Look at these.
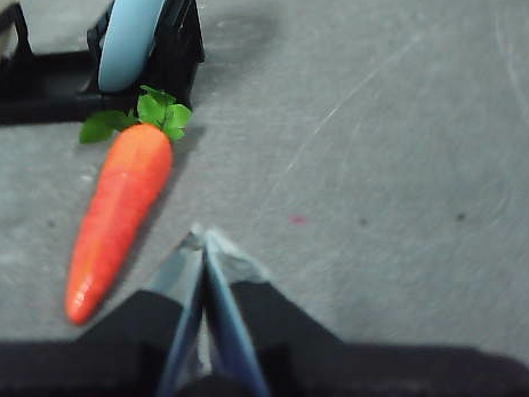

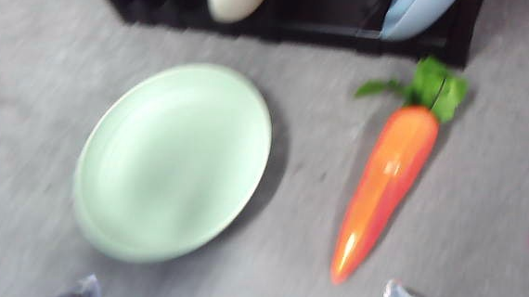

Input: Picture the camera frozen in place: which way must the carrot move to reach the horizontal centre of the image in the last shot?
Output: Left.
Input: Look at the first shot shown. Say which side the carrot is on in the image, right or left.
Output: Left.
